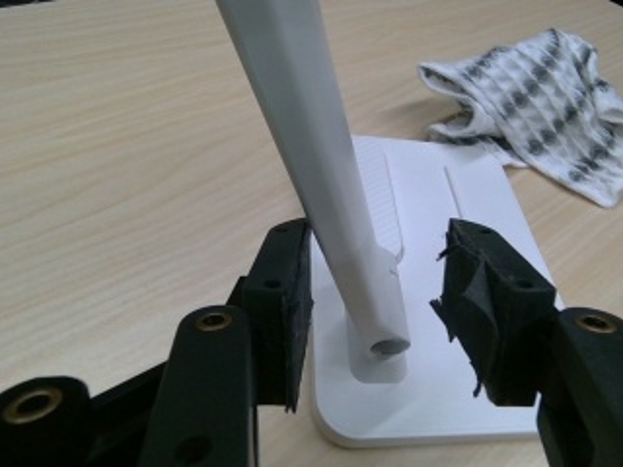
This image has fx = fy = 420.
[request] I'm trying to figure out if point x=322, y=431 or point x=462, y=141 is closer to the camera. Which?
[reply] Point x=322, y=431 is in front.
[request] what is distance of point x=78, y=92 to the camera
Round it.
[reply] Approximately 29 cm.
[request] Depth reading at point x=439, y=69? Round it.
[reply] I'd estimate 28 cm.
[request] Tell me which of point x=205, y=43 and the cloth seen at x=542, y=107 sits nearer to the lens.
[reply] The cloth seen at x=542, y=107 is the nearer one.
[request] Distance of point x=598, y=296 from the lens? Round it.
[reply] I'd say 21 cm.
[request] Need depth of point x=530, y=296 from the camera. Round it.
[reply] That's 7 cm.
